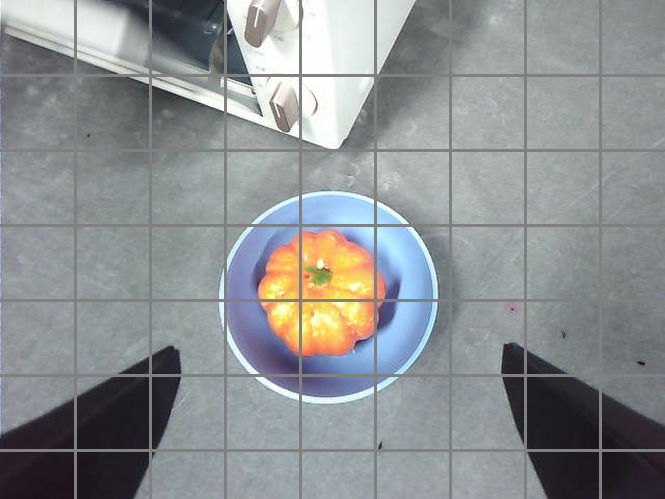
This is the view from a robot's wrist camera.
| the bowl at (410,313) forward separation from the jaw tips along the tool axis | 172 millimetres |
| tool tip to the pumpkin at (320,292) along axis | 153 millimetres |
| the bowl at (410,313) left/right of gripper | Right |
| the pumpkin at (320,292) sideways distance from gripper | Left by 13 millimetres |
